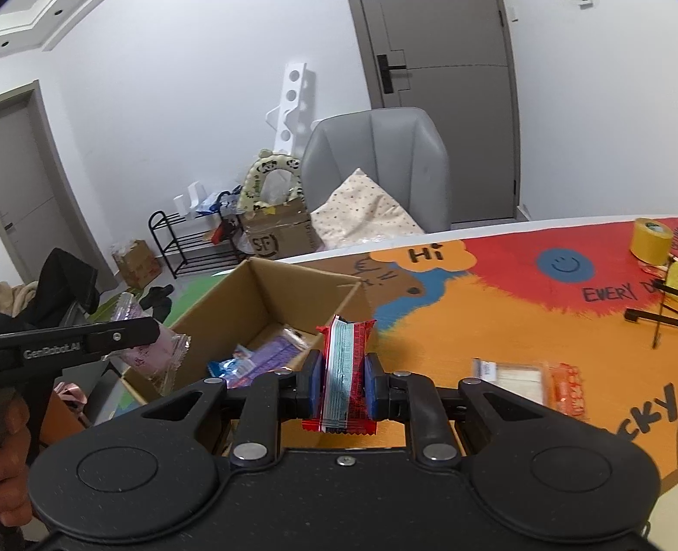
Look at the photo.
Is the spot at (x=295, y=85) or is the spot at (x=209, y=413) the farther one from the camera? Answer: The spot at (x=295, y=85)
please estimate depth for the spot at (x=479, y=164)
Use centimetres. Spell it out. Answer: One hundred seventy-six centimetres
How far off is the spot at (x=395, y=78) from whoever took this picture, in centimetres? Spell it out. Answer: One hundred fifty-three centimetres
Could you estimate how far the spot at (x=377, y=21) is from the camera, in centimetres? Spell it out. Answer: One hundred thirty-five centimetres
